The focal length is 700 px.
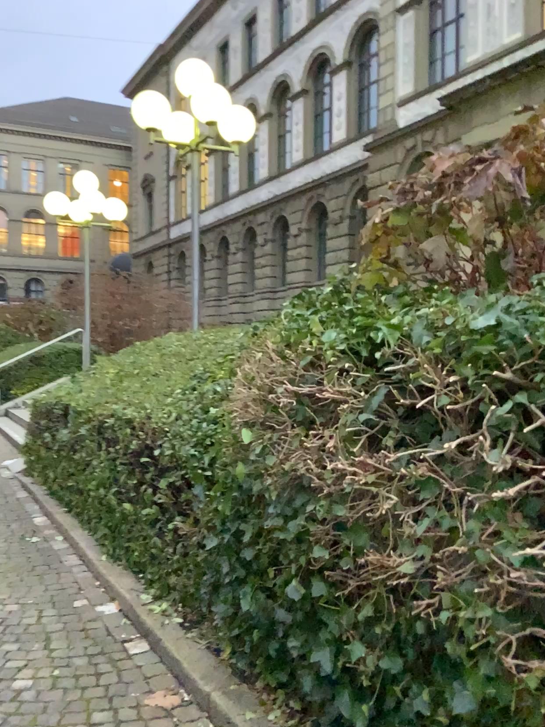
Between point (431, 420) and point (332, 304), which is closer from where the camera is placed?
point (431, 420)

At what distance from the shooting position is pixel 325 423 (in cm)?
262

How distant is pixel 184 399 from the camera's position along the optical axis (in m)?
4.32

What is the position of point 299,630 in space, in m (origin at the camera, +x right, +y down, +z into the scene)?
(0.09, 0.92, 2.41)

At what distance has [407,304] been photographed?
7.96 feet

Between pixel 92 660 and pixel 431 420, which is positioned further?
pixel 92 660

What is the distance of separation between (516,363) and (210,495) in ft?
5.25

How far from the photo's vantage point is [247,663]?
2.79 meters

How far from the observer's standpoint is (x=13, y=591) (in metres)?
4.08

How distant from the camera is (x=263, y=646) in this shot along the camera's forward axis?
8.81 feet

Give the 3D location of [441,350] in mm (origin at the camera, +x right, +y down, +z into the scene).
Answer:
(487, -37, 2015)

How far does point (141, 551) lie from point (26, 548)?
4.10 ft

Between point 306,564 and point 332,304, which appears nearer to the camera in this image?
point 306,564

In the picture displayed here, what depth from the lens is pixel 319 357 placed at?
8.75 ft

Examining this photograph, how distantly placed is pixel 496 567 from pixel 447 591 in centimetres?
15

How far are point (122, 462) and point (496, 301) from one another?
3201 mm

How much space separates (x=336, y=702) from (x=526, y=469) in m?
1.06

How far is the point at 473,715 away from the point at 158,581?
7.93ft

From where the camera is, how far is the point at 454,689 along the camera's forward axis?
168cm

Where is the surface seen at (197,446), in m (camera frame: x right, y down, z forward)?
(-0.41, 0.45, 3.78)

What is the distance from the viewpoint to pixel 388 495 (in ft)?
6.93

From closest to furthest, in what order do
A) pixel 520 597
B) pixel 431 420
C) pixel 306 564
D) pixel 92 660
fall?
pixel 520 597 → pixel 431 420 → pixel 306 564 → pixel 92 660

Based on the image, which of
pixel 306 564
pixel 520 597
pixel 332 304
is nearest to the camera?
pixel 520 597
